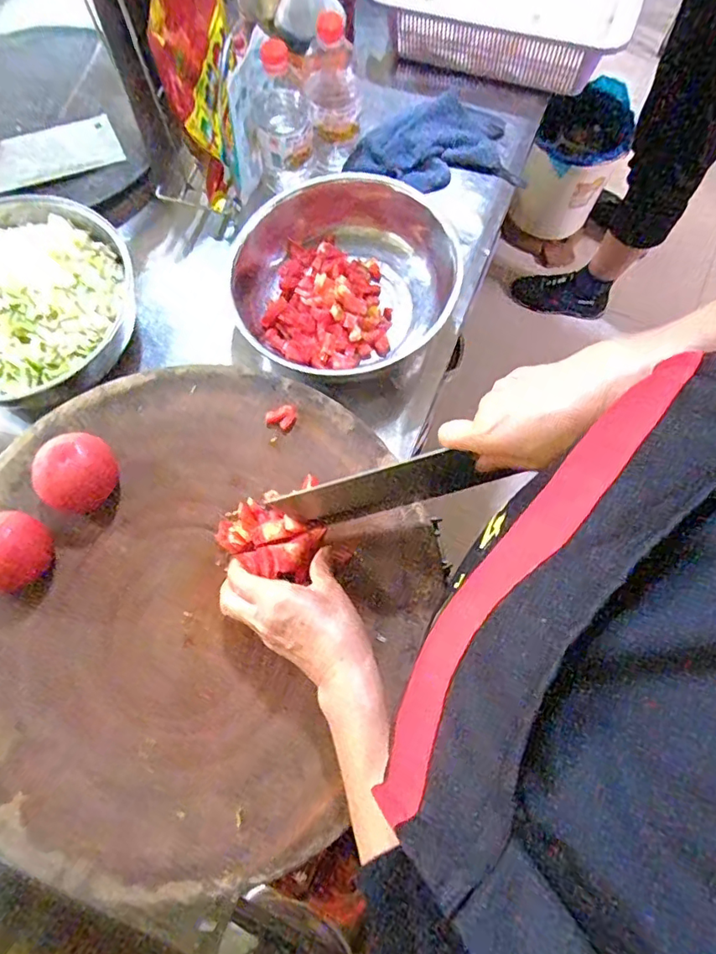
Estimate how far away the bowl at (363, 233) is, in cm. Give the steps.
Endpoints: (230, 276), (462, 276)
True size ≈ 27.6 cm
Size in the image = 462 − 230 = 232 px
Focal length ≈ 540 px
Depth = focal length × true size / size in the image = 540 × 27.6 / 232 = 64.2 cm
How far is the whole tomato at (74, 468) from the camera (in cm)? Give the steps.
Endpoints: (30, 473), (119, 473)
True size ≈ 8.5 cm
Size in the image = 119 − 30 = 89 px
Depth = focal length × true size / size in the image = 540 × 8.5 / 89 = 51.6 cm
